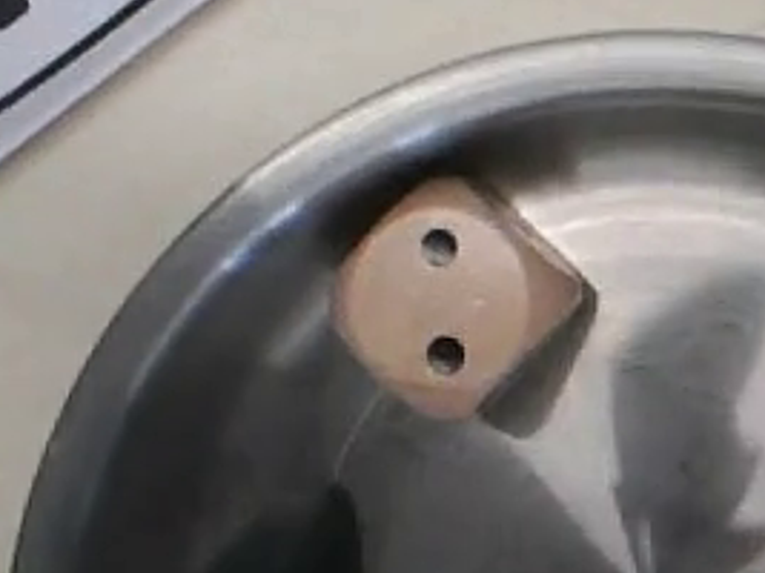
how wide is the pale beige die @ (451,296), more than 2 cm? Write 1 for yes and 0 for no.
1

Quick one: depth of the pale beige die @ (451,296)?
20.3 cm.

